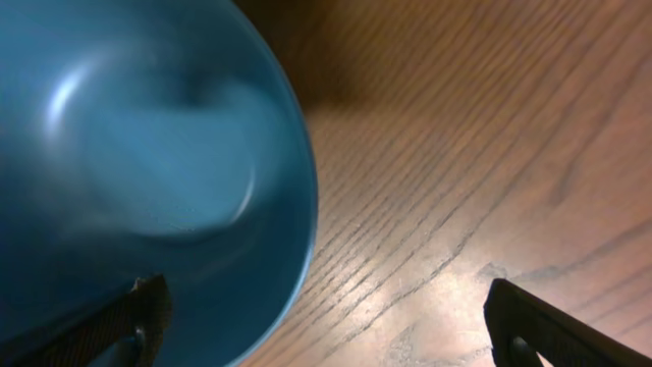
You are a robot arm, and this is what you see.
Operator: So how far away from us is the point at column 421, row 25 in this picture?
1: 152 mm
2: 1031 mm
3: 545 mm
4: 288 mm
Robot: 1
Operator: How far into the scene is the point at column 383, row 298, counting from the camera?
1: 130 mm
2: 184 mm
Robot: 2
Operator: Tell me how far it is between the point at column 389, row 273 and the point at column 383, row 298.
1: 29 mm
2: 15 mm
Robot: 2
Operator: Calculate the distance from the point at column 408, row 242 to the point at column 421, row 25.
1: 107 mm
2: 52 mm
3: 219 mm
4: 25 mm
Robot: 1
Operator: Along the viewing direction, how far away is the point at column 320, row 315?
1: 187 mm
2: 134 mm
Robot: 1
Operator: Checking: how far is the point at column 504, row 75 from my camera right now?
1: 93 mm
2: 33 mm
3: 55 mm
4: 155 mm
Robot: 4
